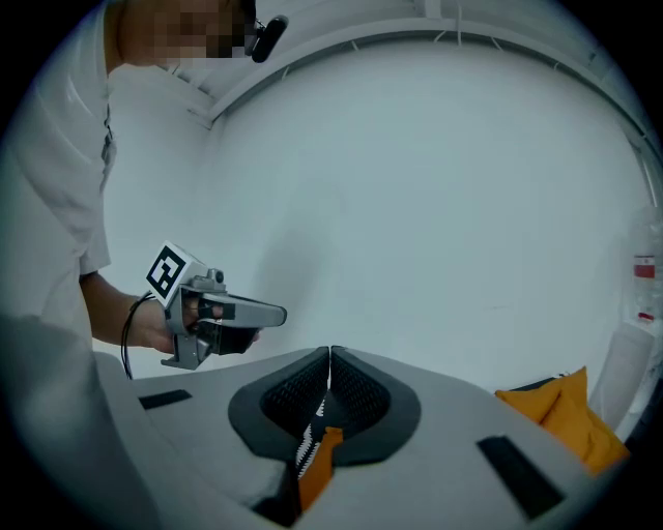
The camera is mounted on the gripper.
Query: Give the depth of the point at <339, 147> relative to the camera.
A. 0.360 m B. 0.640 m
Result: B. 0.640 m
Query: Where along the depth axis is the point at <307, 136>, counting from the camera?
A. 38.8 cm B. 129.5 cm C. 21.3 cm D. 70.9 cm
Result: D. 70.9 cm
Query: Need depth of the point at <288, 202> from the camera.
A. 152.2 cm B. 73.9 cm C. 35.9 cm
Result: B. 73.9 cm
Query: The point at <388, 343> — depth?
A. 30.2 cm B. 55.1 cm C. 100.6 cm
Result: B. 55.1 cm
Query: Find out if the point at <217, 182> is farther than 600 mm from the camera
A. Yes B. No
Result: A. Yes
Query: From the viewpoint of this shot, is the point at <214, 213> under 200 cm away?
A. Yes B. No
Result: A. Yes
